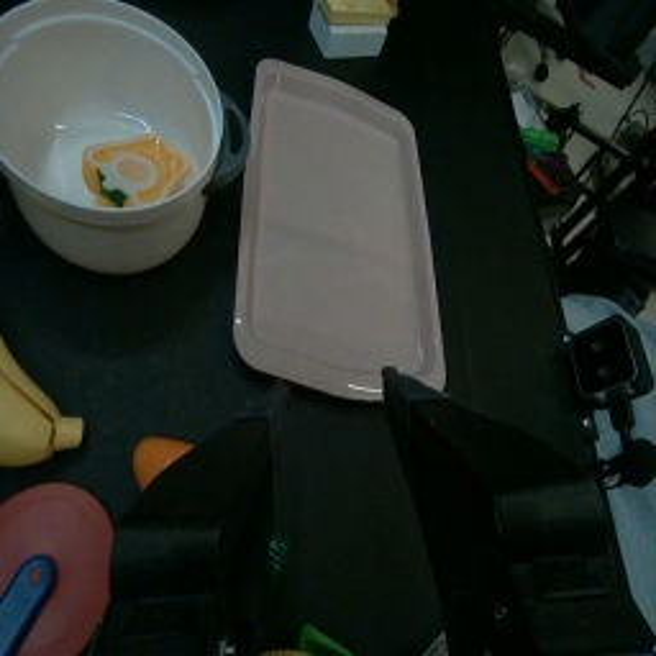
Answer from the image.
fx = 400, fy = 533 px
white bowl pixel: (103, 142)
the spot at (85, 152) depth: 0.242m.
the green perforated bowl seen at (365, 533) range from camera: No green perforated bowl in view.
the spot at (103, 516) camera range: 0.186m.
